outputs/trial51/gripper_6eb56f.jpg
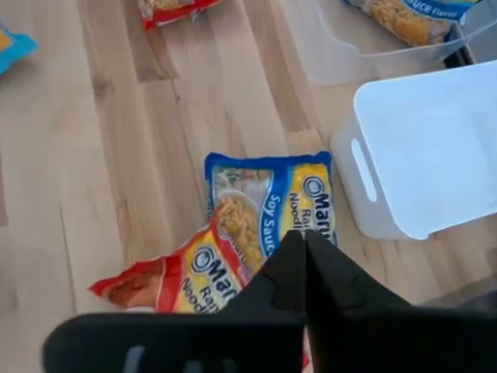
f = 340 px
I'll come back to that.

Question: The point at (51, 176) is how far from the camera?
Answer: About 31.0 cm from the camera.

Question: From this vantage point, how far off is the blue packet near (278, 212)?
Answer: Approximately 29.3 cm.

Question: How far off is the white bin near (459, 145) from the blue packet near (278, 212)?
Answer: Approximately 23.9 cm.

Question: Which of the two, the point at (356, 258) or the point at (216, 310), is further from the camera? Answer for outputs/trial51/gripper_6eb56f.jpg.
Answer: The point at (356, 258) lies farther out.

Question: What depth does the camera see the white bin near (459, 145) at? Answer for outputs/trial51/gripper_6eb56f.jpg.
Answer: 36.9 cm or so.

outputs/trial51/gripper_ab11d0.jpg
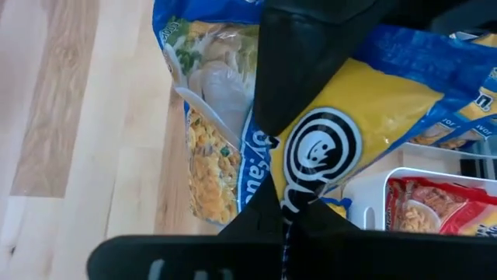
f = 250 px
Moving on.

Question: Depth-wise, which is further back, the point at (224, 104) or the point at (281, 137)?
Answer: The point at (224, 104) is the more distant one.

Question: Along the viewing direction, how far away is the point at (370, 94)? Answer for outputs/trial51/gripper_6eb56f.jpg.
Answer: It's about 30.4 cm away.

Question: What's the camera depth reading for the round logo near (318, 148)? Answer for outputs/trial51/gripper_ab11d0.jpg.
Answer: Approximately 7.3 cm.

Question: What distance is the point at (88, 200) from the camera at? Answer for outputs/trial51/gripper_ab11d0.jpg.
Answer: Its depth is about 25.0 cm.

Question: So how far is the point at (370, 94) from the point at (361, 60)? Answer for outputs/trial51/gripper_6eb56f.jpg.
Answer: 7.0 cm

